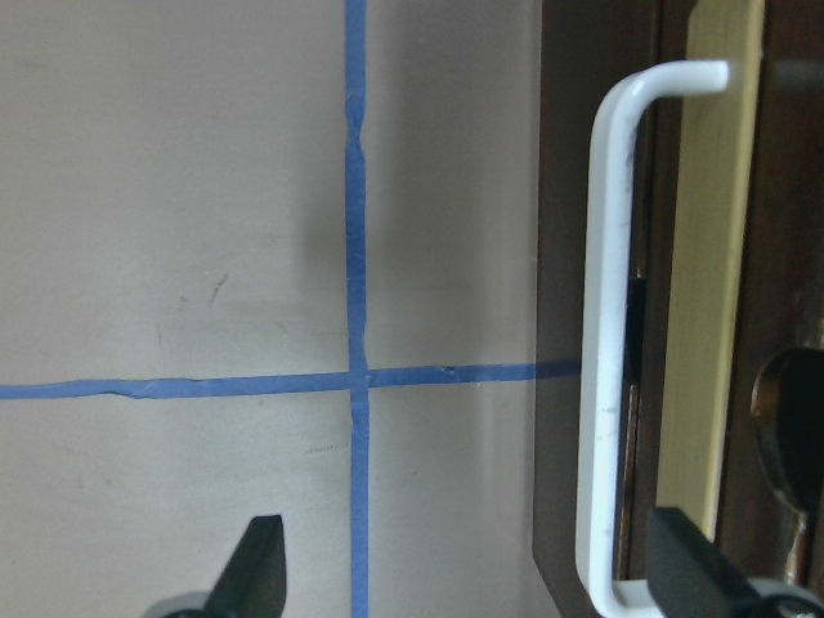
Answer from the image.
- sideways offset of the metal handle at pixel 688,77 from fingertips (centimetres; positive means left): -6
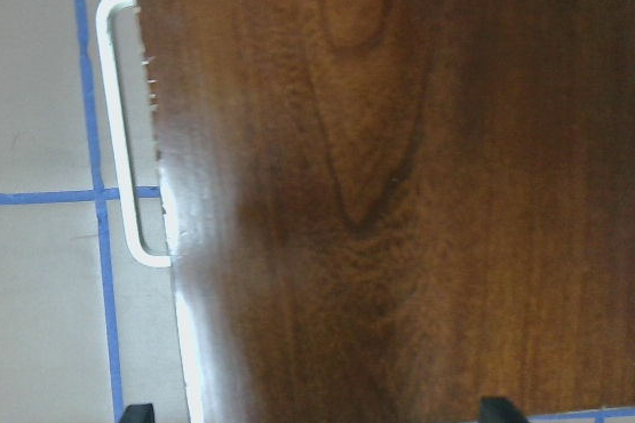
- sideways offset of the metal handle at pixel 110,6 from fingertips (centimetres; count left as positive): 11
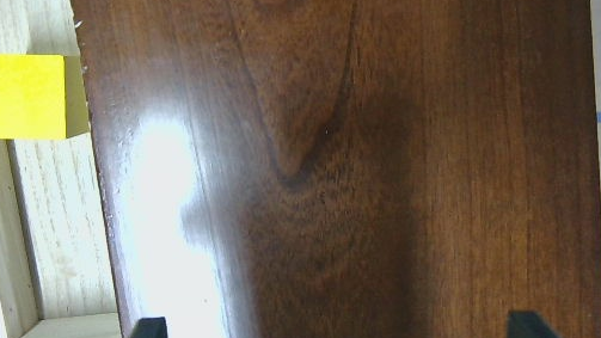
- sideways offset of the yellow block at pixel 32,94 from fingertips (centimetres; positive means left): 17
